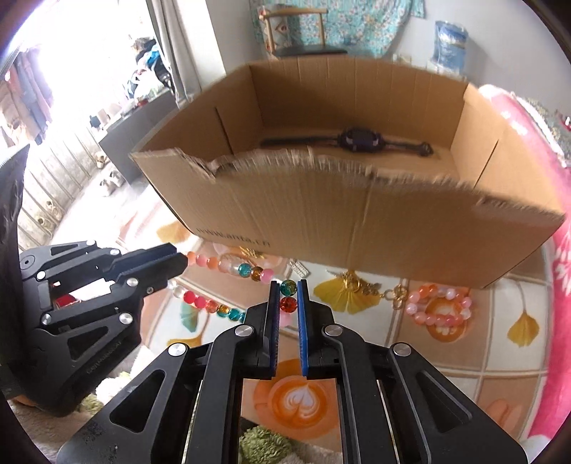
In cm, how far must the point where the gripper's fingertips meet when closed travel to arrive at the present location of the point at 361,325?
6.7

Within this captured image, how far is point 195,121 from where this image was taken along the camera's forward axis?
0.174 meters

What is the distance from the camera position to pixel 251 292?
0.183 metres

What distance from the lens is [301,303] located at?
0.101 m

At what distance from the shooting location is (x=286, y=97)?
0.816ft

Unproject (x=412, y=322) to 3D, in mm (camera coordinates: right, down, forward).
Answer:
(97, 69, 149)

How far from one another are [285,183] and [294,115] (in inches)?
8.61

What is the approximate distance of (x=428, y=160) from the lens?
22.6cm

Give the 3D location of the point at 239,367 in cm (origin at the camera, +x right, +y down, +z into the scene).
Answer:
(-1.8, 4.6, 6.6)

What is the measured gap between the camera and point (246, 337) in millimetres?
77

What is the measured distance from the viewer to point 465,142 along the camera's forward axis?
183 mm

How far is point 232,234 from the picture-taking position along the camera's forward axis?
17.3 cm

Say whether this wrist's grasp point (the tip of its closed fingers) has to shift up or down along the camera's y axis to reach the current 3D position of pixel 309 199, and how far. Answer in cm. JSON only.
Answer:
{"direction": "up", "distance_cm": 5.4}

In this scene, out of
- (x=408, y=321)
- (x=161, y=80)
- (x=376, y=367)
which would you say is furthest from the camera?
(x=161, y=80)

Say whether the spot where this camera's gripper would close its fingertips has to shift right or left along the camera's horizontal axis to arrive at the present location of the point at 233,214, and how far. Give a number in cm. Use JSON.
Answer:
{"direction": "left", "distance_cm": 4.0}

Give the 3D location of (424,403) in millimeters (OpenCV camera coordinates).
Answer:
(39, 49, 41)

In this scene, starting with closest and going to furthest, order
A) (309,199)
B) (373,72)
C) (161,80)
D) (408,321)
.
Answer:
(309,199), (408,321), (373,72), (161,80)

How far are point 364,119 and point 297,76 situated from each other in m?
0.099

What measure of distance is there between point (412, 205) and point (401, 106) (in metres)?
0.201

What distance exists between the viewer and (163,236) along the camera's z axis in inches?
9.01

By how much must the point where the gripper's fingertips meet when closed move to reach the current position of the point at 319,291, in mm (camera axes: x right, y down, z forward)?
(22, 9, 47)

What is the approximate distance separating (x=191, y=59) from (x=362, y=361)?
1.781m

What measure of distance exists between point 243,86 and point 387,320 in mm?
295

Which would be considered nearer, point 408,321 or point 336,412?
point 336,412

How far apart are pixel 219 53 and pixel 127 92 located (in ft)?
2.326

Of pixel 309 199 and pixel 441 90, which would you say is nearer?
pixel 309 199

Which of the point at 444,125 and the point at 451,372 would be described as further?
the point at 444,125
